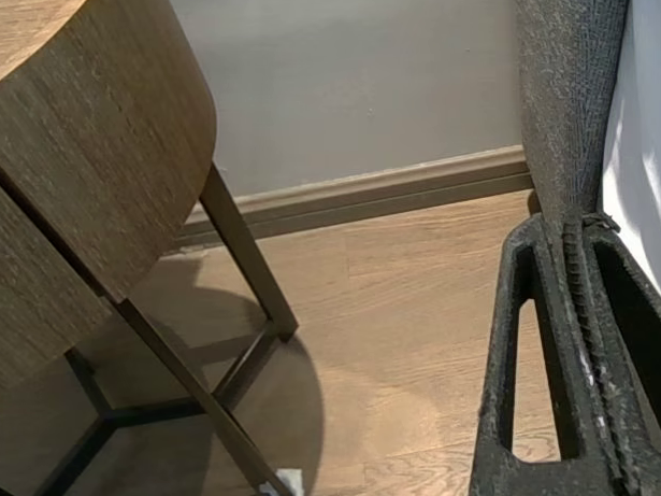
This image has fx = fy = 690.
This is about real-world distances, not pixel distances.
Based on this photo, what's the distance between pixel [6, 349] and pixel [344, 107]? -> 0.487 metres
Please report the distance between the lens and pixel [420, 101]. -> 0.767 metres
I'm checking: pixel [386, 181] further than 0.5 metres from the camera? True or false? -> True
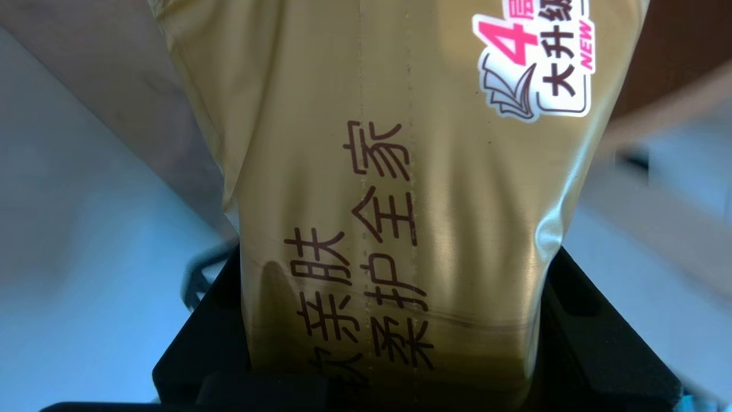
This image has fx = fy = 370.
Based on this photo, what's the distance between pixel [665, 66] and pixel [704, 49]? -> 0.018 metres
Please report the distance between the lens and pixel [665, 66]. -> 0.217 metres
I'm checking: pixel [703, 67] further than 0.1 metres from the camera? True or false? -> True
